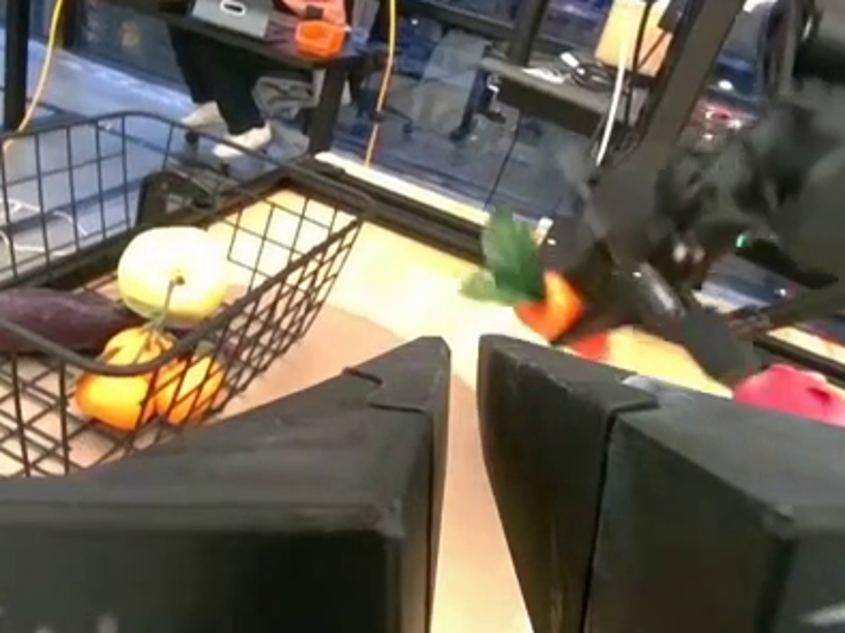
- the fruit at pixel (170,269), width
[millimetres]
- Looks like 81 mm.
- Give me the range from the camera to the small orange green-topped carrot. [millimetres]
- Around 494 mm.
- What's the camera's distance to the eggplant, in millimetres?
- 471 mm.
